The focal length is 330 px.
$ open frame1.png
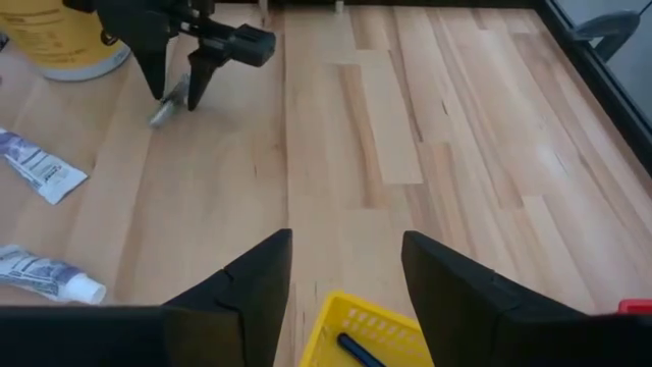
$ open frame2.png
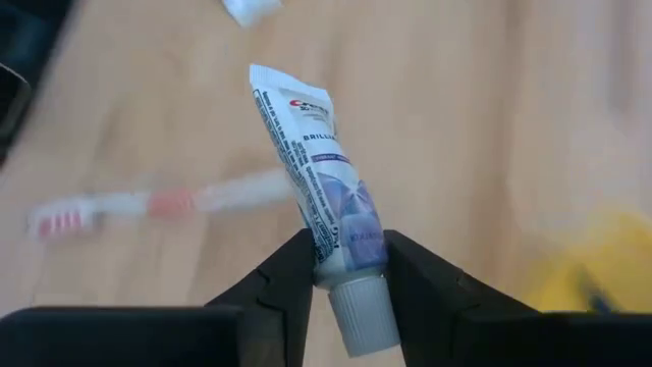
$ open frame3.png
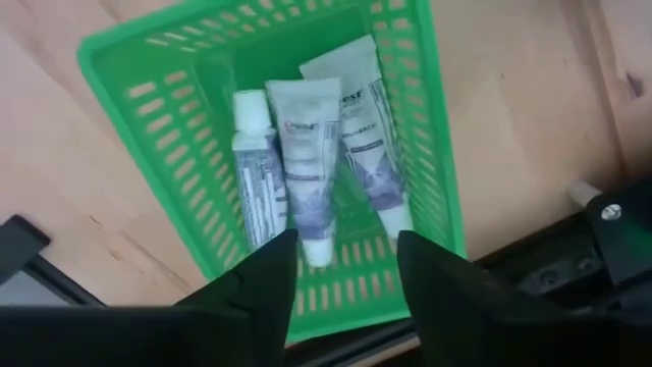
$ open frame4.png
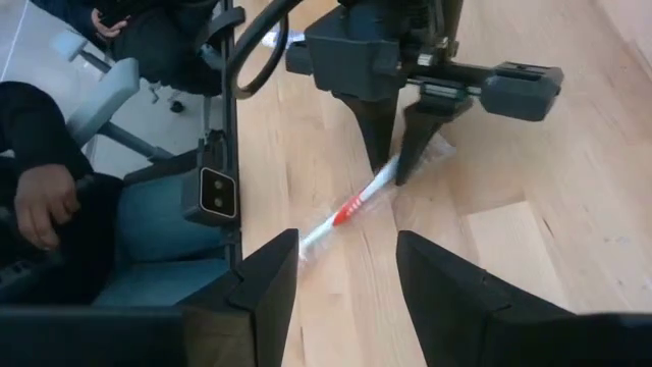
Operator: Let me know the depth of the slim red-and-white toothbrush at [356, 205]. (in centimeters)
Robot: Approx. 27.9 centimetres
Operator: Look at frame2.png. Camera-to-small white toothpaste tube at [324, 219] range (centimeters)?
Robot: Approx. 9.6 centimetres
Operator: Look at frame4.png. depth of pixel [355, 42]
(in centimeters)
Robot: Approx. 16.8 centimetres
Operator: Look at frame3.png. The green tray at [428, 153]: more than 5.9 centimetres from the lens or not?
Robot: Yes
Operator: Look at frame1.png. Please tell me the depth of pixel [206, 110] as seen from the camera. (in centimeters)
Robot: Approx. 36.0 centimetres
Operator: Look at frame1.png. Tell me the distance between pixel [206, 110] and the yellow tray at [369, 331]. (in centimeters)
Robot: Approx. 27.6 centimetres
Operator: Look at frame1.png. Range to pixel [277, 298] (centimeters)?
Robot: Approx. 8.4 centimetres
